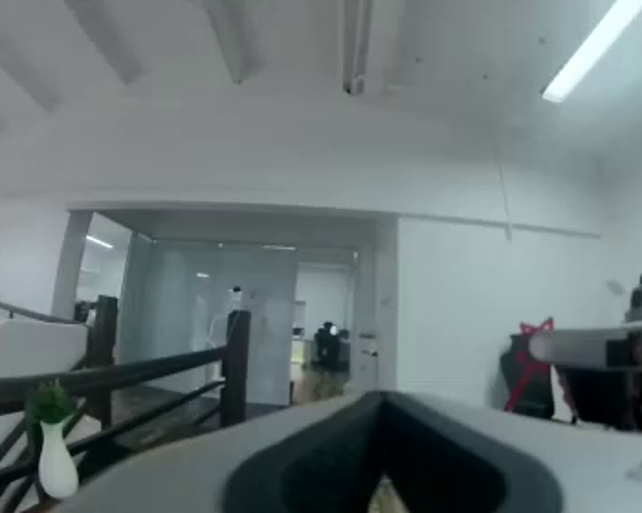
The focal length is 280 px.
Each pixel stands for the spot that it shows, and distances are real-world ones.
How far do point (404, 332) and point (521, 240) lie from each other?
4.755ft

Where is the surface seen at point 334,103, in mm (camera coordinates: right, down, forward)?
(103, -1566, 2617)

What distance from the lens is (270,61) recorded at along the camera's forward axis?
8.551 ft

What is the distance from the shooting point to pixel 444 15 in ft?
5.370

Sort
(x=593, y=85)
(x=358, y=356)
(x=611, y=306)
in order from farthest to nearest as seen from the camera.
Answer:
(x=358, y=356), (x=611, y=306), (x=593, y=85)

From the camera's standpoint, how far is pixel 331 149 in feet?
8.157

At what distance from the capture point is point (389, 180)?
2.372 meters

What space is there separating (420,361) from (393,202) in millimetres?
1378

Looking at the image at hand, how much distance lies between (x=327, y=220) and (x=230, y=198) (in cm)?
225.3

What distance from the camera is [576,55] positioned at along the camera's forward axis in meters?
1.092

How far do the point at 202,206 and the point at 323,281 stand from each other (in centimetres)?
372.6

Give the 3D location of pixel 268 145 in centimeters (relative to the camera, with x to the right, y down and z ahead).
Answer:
(-51.4, -104.8, 254.2)

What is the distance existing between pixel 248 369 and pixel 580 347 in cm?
454.0

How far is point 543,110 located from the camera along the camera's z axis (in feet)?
7.503

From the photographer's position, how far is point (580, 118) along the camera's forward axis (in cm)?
226.9

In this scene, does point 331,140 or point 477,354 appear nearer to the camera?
point 477,354

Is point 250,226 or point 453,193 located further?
point 250,226

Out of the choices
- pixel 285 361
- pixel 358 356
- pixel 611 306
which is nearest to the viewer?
pixel 611 306

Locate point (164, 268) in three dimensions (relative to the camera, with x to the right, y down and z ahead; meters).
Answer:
(-2.748, 0.207, 4.648)

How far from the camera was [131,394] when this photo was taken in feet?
11.562

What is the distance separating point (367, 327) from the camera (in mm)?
3486

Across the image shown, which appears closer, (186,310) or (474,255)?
(474,255)

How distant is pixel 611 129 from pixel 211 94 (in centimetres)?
481.2
